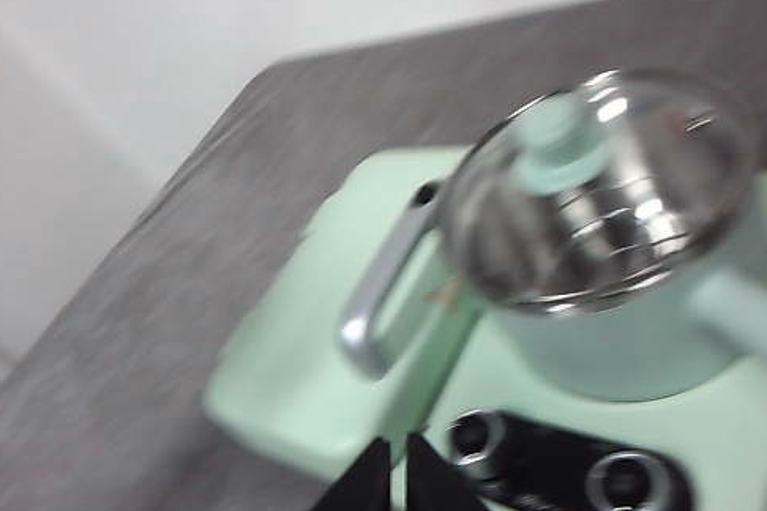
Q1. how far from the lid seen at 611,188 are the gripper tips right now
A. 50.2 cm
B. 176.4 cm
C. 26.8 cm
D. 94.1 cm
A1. C

